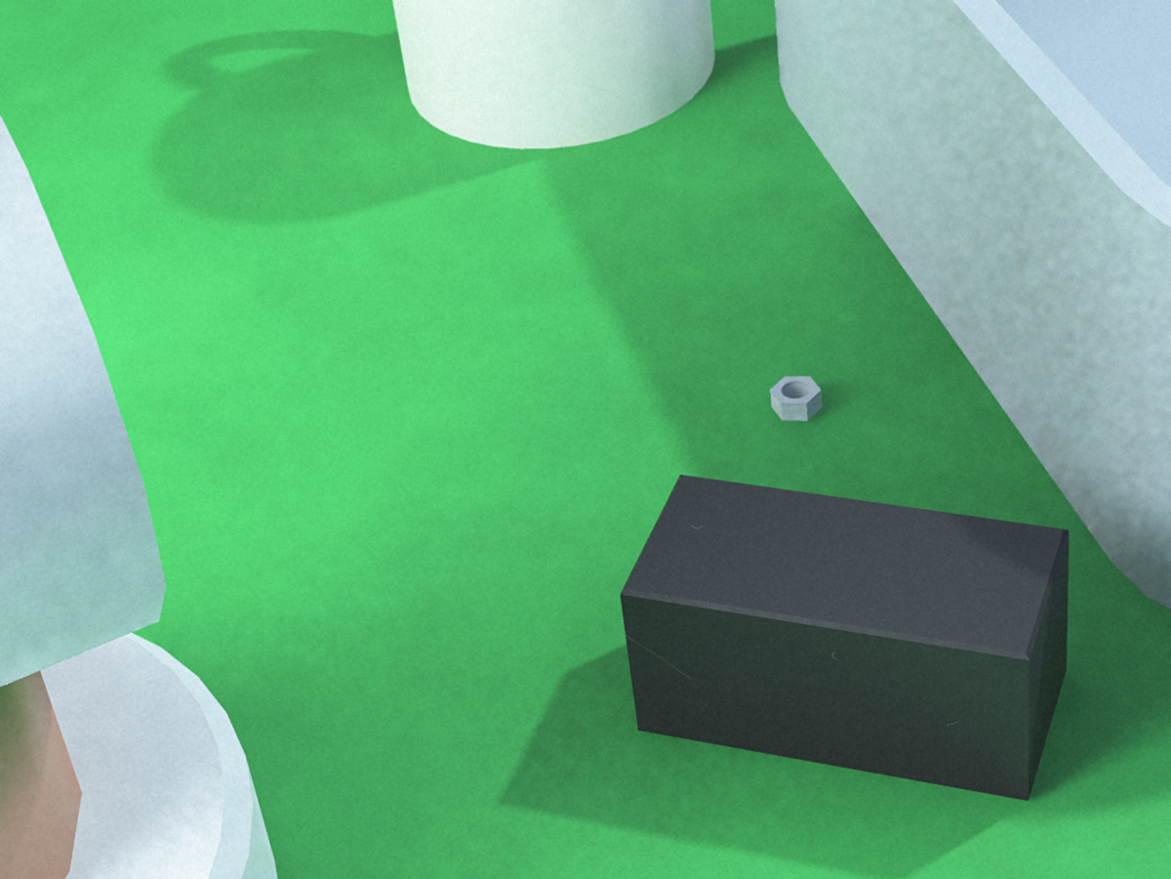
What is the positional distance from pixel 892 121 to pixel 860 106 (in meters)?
0.023

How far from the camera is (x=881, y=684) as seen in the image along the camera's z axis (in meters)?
0.424

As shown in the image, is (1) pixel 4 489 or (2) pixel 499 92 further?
(2) pixel 499 92

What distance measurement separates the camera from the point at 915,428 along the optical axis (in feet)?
1.699

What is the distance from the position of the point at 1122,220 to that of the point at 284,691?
18.5 cm

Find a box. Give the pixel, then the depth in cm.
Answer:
(850,633), 41.9 cm

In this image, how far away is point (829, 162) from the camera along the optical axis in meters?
0.605

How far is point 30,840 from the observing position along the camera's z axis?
1.255ft

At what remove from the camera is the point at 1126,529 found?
467mm

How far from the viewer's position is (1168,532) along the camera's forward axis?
17.90 inches

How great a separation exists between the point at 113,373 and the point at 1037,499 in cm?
21.9

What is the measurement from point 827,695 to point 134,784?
0.403ft

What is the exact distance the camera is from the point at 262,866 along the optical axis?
0.409 metres

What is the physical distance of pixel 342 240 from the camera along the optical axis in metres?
0.602

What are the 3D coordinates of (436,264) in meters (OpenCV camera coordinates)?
(-0.037, -0.043, 0.589)

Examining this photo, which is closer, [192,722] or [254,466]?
[192,722]

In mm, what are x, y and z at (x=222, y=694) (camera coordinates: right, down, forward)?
(-72, 51, 476)
